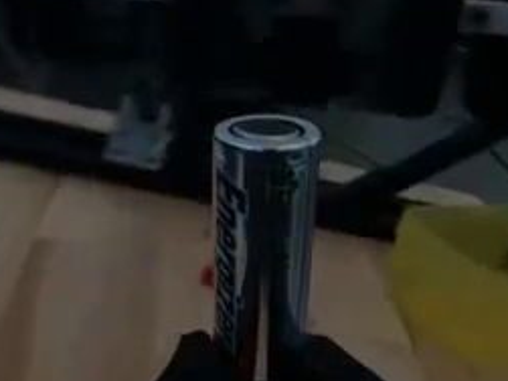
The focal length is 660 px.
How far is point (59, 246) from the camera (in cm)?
47.1
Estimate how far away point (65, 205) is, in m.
0.525
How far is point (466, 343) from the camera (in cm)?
46.6
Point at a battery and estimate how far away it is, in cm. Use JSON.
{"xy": [268, 142], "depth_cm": 8.7}
